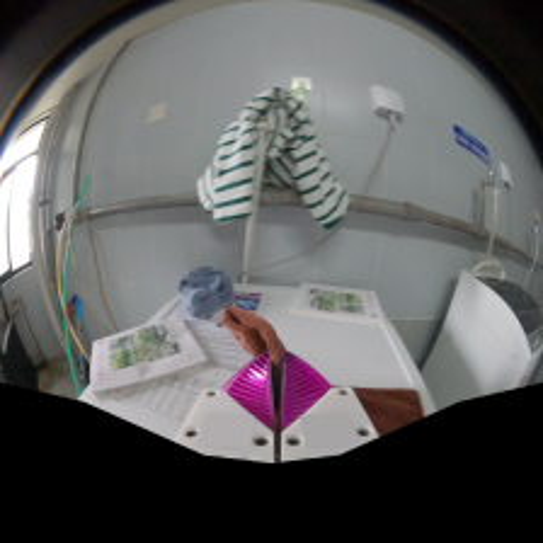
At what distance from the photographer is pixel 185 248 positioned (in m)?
0.704

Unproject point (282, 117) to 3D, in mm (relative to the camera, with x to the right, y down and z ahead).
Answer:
(24, -350, 391)

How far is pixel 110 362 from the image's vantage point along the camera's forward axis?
0.920 ft

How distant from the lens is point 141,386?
260mm

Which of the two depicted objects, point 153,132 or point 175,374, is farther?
point 153,132

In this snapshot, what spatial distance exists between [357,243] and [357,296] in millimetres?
167

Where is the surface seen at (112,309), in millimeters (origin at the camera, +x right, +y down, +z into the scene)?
(-840, 202, 869)

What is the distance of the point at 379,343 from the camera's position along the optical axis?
0.392 m

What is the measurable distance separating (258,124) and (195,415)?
0.488 m

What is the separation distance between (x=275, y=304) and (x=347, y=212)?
34.7cm

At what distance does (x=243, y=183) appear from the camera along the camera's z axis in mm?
396

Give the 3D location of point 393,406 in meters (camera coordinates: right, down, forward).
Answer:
(0.178, 0.198, 0.221)

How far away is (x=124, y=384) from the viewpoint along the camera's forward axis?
0.245 meters

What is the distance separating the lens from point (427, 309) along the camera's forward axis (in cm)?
64.9

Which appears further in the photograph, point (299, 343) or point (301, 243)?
point (301, 243)

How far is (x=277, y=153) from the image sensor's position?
1.344 ft

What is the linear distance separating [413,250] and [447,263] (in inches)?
7.25

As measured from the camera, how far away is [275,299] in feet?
1.922

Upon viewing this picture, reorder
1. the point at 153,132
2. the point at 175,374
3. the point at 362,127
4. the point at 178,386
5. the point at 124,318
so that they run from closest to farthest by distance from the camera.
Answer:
the point at 178,386
the point at 175,374
the point at 362,127
the point at 153,132
the point at 124,318

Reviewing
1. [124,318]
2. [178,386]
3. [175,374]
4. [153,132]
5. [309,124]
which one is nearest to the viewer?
[178,386]

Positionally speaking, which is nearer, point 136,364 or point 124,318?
point 136,364

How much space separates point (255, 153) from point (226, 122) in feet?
1.009

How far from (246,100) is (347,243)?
577mm
